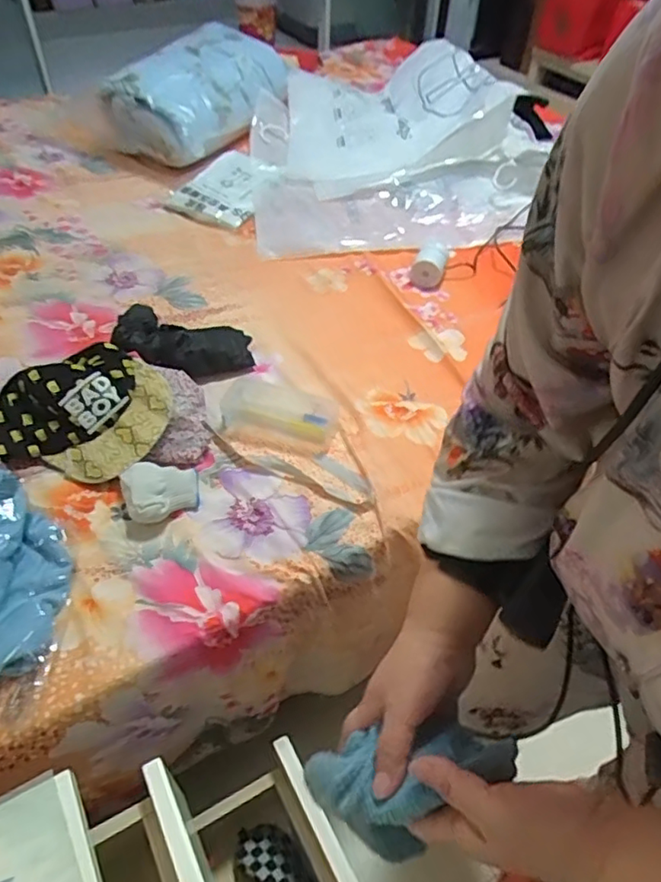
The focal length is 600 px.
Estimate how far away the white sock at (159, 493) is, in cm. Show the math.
Edge pixels: (121, 493), (199, 493)
Actual size ≈ 10.3 cm
Apparent size = 199 − 121 = 78 px
Depth = focal length × actual size / apparent size = 600 × 10.3 / 78 = 79.2 cm
